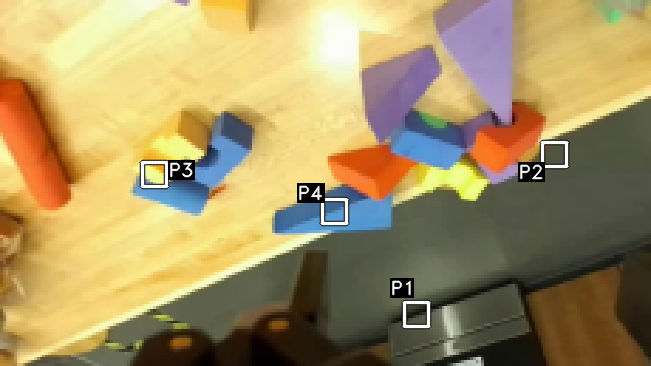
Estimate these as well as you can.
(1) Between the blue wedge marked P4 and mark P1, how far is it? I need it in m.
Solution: 2.33 m.
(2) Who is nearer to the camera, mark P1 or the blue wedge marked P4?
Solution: The blue wedge marked P4.
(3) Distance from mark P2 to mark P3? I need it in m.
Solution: 1.72 m.
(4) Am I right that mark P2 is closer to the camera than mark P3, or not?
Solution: No.
